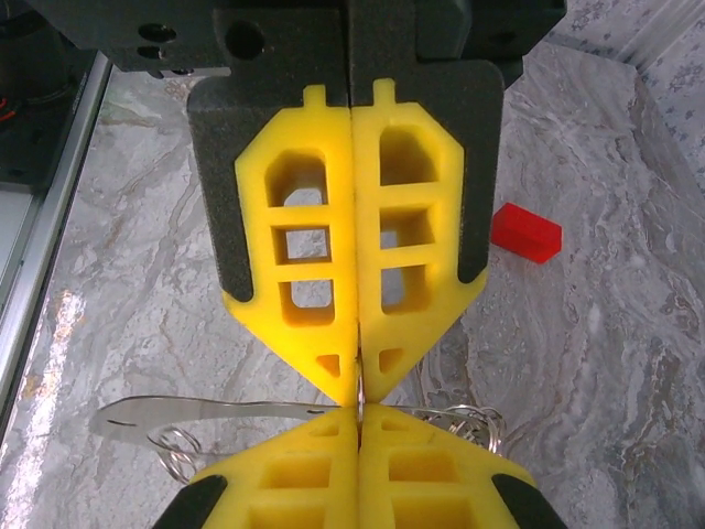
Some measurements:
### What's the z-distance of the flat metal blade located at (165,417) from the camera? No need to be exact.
26 cm

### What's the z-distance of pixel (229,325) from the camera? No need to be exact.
30 cm

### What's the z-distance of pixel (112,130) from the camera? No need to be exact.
35 cm

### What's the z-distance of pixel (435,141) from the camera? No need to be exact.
8 cm

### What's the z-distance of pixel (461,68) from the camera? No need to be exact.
7 cm

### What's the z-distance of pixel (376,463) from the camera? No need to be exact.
7 cm

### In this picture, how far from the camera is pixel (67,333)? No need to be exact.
27 cm

